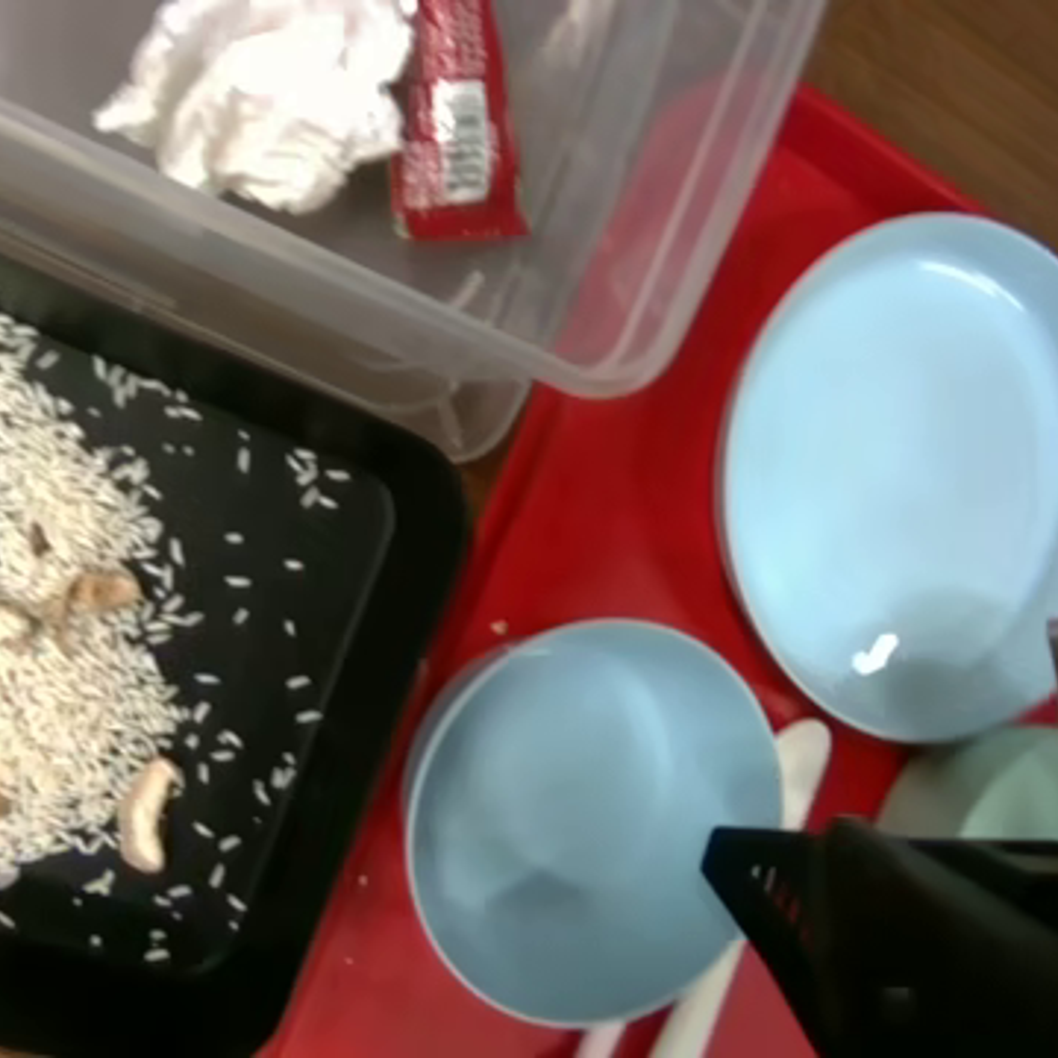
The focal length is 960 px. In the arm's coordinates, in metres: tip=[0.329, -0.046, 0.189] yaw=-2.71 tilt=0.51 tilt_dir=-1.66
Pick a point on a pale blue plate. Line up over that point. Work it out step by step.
Pale blue plate: pixel (936, 442)
Where the gripper would land: (210, 630)
Offset right in the picture ≈ 0.266 m
Offset up in the picture ≈ 0.064 m
Picture right, in the arm's axes = (cos(yaw), sin(yaw)) = (cos(-2.71), sin(-2.71)) = (-0.908, -0.418)
Picture up, in the arm's axes = (-sin(yaw), cos(yaw)) = (0.418, -0.908)
Move = offset right × picture right + offset up × picture up = 0.266 × (-0.908, -0.418) + 0.064 × (0.418, -0.908) = (-0.215, -0.169) m
Goal = tip + move = (0.329, -0.046) + (-0.215, -0.169) = (0.114, -0.215) m
Distance to move = √((-0.215)² + (-0.169)²) = 0.273 m
Already lined up (within 0.02 m)? 0.273 ≥ 0.02, so no
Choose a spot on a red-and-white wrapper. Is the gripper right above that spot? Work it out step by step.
Red-and-white wrapper: pixel (454, 171)
Where the gripper would land: (210, 630)
Offset right in the picture ≈ 0.065 m
Offset up in the picture ≈ 0.134 m
Picture right, in the arm's axes = (cos(yaw), sin(yaw)) = (cos(-2.71), sin(-2.71)) = (-0.908, -0.418)
Picture up, in the arm's axes = (-sin(yaw), cos(yaw)) = (0.418, -0.908)
Move = offset right × picture right + offset up × picture up = 0.065 × (-0.908, -0.418) + 0.134 × (0.418, -0.908) = (-0.003, -0.149) m
Goal = tip + move = (0.329, -0.046) + (-0.003, -0.149) = (0.326, -0.195) m
Distance to move = √((-0.003)² + (-0.149)²) = 0.149 m
Lined up (within 0.02 m)? 0.149 ≥ 0.02, so no
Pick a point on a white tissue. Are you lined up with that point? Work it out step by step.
White tissue: pixel (257, 104)
Where the gripper would land: (210, 630)
Offset right in the picture ≈ 0.008 m
Offset up in the picture ≈ 0.144 m
Picture right, in the arm's axes = (cos(yaw), sin(yaw)) = (cos(-2.71), sin(-2.71)) = (-0.908, -0.418)
Picture up, in the arm's axes = (-sin(yaw), cos(yaw)) = (0.418, -0.908)
Move = offset right × picture right + offset up × picture up = 0.008 × (-0.908, -0.418) + 0.144 × (0.418, -0.908) = (0.053, -0.134) m
Goal = tip + move = (0.329, -0.046) + (0.053, -0.134) = (0.382, -0.180) m
Distance to move = √(0.053² + (-0.134)²) = 0.144 m
Lined up (within 0.02 m)? 0.144 ≥ 0.02, so no
